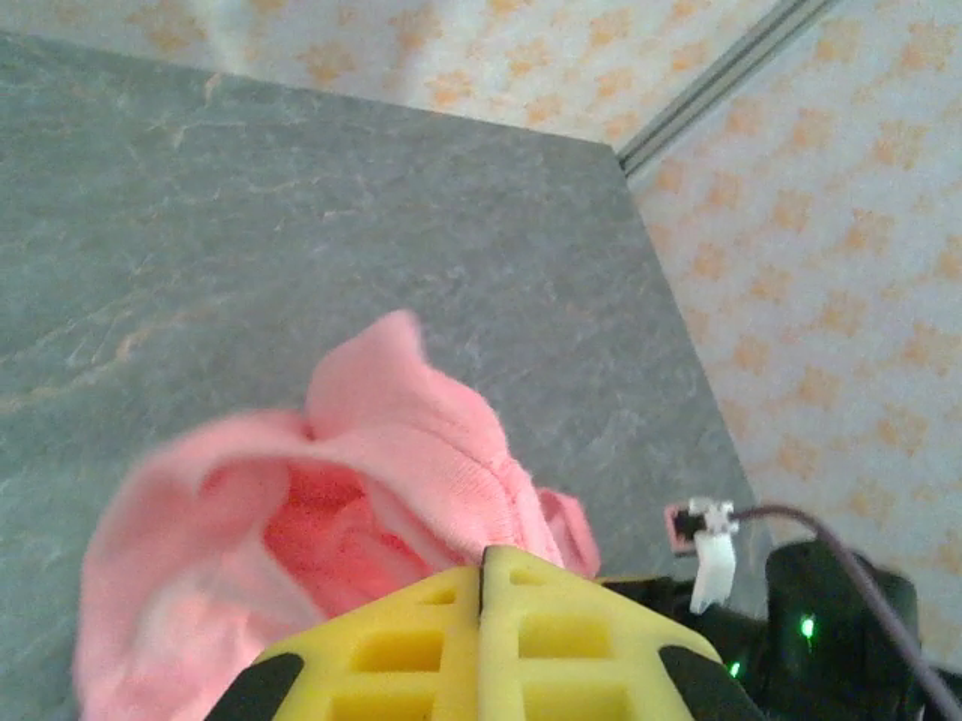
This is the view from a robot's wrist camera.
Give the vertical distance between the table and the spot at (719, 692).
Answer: Approximately 40.7 cm.
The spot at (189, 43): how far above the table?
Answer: Approximately 2.5 cm.
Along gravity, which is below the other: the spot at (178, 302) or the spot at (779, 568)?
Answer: The spot at (178, 302).
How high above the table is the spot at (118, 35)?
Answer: Approximately 1.7 cm.
